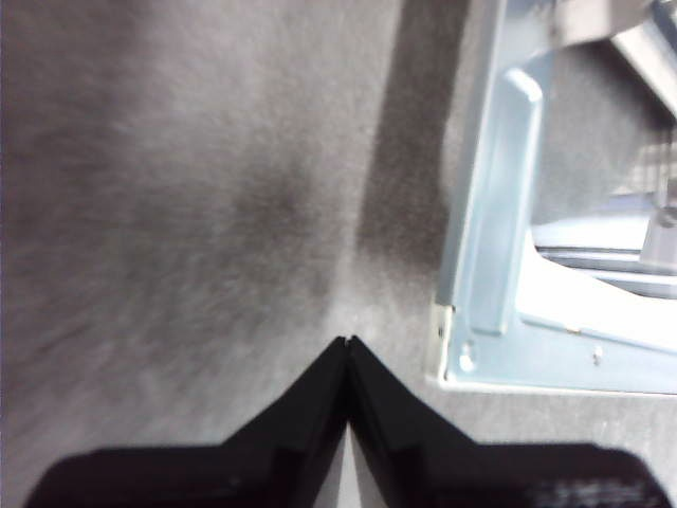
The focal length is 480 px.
**Question:** Could you check which is nearer to the camera, point (428,303) or point (563,228)?
**Answer:** Point (428,303)

**Question:** What's the camera's distance to point (400,164)?
**Answer:** About 16.4 centimetres

**Question:** If you stretched a string from point (400,164) straight to point (554,384), how long would it be?
**Answer:** About 8.6 centimetres

**Question:** Point (554,384) vs point (333,399): is the first one nearer the camera? Reply YES or NO.
**Answer:** NO

**Question:** How far does the camera sit from point (319,346)?
**Answer:** About 14.7 centimetres

**Question:** Point (632,294) closer than 9.8 centimetres to the lens? Reply YES or NO.
**Answer:** NO

**Question:** Between point (632,294) and point (428,303), how far is it?
**Answer:** About 8.8 centimetres

